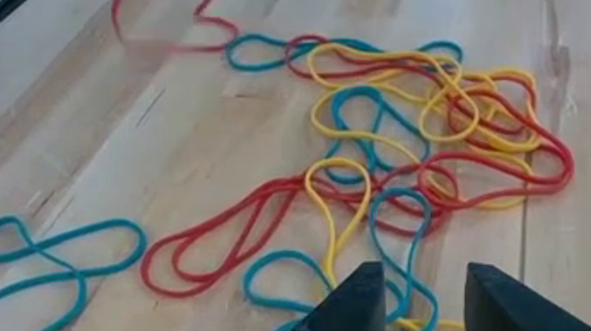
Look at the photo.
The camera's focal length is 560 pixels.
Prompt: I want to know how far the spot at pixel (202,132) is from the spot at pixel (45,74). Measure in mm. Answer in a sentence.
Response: The direct distance between the spot at pixel (202,132) and the spot at pixel (45,74) works out to 126 mm.

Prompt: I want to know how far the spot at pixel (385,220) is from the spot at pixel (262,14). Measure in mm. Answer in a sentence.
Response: The direct distance between the spot at pixel (385,220) and the spot at pixel (262,14) works out to 199 mm.

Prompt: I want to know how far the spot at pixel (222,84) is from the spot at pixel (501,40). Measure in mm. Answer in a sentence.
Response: The direct distance between the spot at pixel (222,84) and the spot at pixel (501,40) works out to 171 mm.

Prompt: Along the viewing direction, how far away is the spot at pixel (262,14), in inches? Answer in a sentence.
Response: The spot at pixel (262,14) has a depth from the camera of 15 in.

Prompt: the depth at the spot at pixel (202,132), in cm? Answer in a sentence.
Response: From the lens, the spot at pixel (202,132) is about 31 cm away.

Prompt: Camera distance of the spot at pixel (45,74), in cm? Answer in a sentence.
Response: Looking through the camera, the spot at pixel (45,74) is about 37 cm away.

